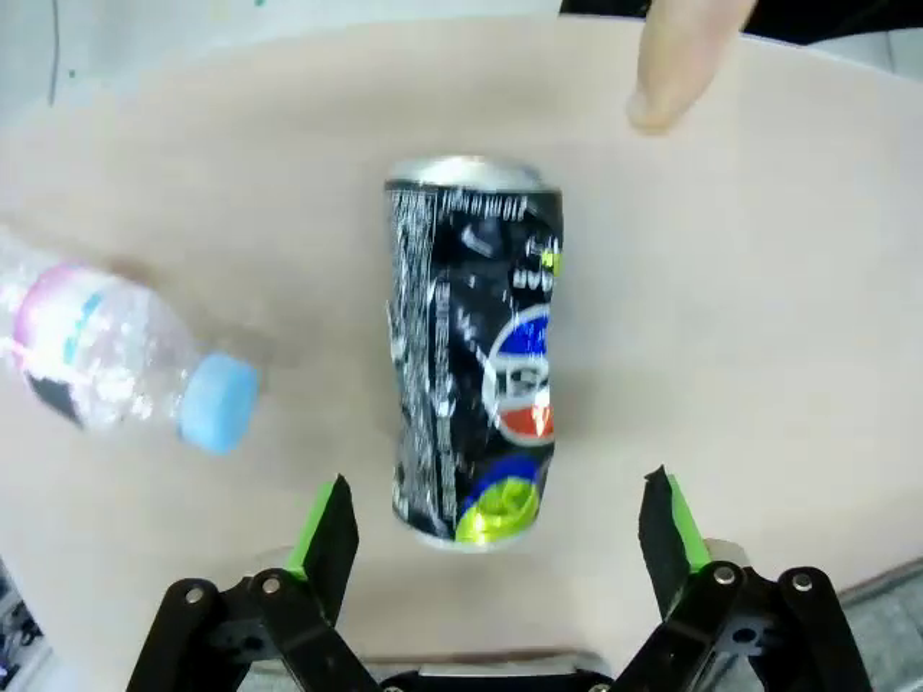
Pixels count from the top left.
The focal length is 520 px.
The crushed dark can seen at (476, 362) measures 4.6 centimeters across.
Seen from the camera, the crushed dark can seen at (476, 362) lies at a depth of 14.2 centimeters.
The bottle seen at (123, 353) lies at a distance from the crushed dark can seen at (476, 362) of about 11.1 centimeters.
